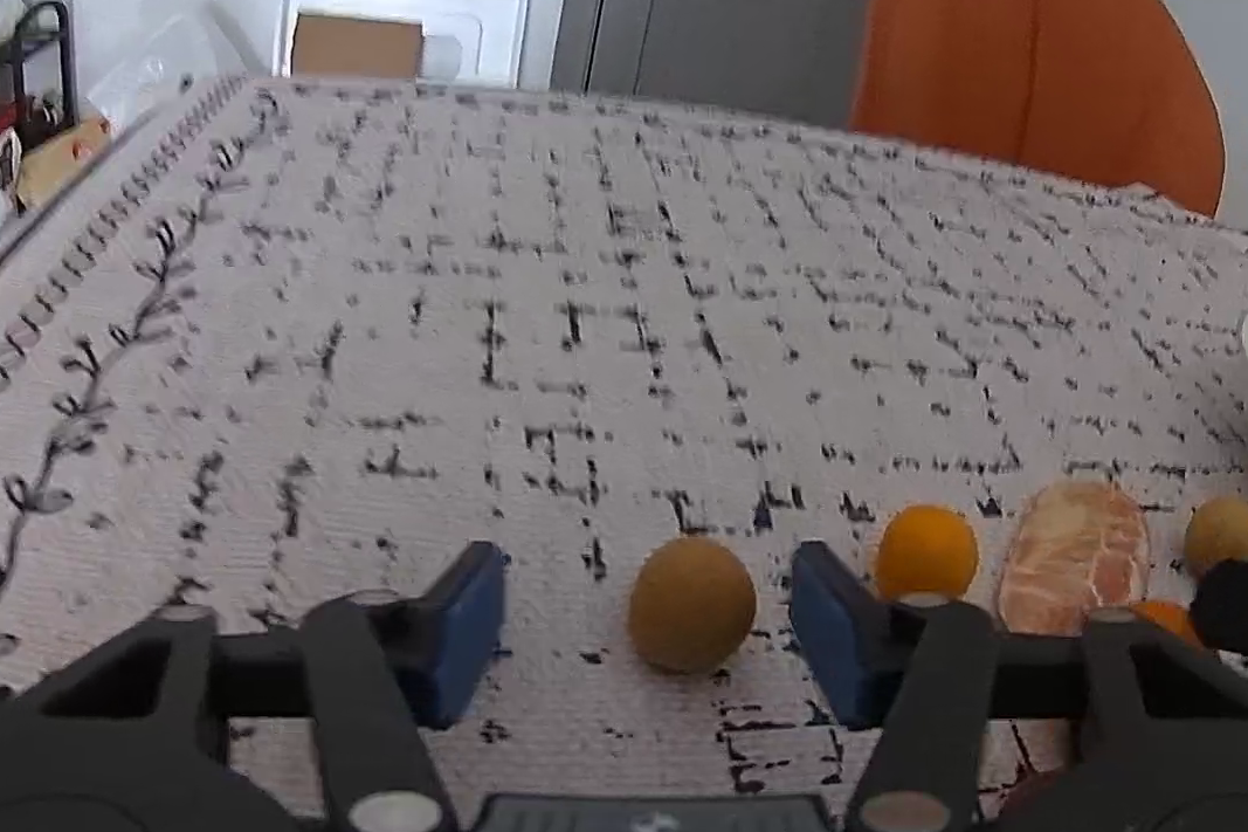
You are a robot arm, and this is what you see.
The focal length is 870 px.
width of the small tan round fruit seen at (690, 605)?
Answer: 2.4 centimeters.
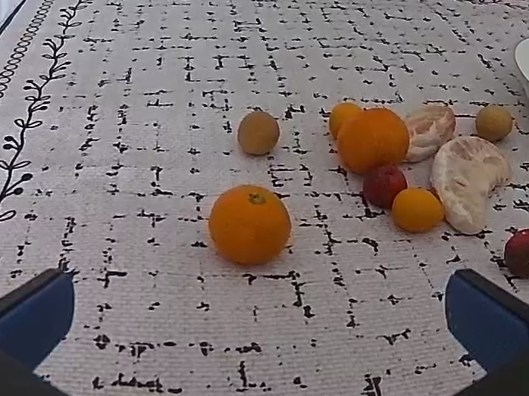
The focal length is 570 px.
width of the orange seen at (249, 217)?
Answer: 3.8 centimeters.
